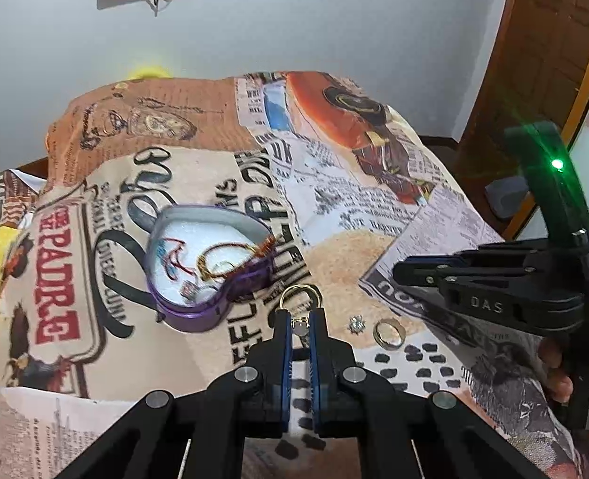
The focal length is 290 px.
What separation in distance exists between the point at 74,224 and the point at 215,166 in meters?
0.176

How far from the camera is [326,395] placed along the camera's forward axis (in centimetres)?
7.2

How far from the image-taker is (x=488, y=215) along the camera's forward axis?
137.2 centimetres

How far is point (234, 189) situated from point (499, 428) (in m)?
0.294

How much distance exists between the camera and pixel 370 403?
0.065 meters

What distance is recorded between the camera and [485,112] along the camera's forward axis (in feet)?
5.096

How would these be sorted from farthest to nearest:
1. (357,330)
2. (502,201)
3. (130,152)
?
(502,201)
(130,152)
(357,330)

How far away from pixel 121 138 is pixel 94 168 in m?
0.068

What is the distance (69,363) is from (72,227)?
0.452ft

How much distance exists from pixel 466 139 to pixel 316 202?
81.75 inches

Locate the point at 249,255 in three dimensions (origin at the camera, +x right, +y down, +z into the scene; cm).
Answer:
(-3.4, 1.2, 21.3)

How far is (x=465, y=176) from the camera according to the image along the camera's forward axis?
5.407 ft

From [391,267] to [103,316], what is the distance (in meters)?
0.231

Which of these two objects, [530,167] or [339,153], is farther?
[339,153]

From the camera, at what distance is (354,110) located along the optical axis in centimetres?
58.7

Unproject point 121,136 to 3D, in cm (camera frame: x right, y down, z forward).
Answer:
(-27.4, -16.3, 37.8)

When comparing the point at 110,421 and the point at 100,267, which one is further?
the point at 100,267

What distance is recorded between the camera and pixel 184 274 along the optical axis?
0.632 ft

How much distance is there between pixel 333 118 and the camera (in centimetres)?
57.7

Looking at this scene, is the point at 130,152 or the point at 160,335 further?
the point at 130,152

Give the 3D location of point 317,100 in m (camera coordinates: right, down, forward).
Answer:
(0.051, -0.315, 0.602)

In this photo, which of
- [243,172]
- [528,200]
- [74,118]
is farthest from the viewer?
[528,200]

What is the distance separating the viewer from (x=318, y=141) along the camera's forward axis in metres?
0.451
